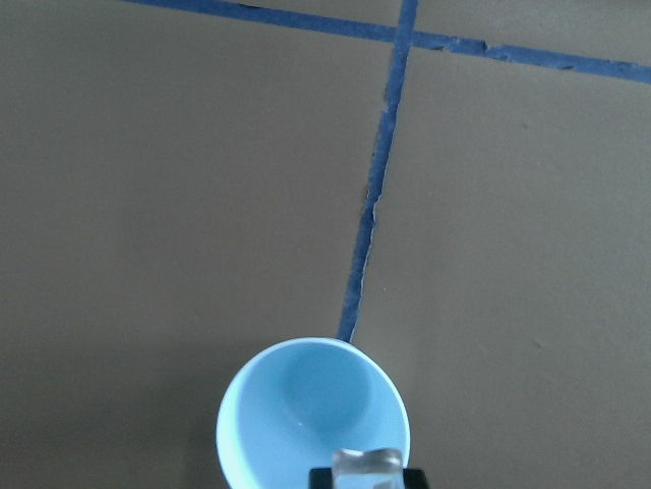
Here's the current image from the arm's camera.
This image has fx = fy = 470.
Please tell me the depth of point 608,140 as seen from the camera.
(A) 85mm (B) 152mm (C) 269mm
C
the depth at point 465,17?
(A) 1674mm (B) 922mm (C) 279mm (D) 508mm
C
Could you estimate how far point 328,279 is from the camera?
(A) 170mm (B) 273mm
B
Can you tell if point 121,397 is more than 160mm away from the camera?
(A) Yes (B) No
A
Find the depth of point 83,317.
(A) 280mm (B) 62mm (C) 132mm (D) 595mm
A
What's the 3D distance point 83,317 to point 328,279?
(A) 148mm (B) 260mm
A
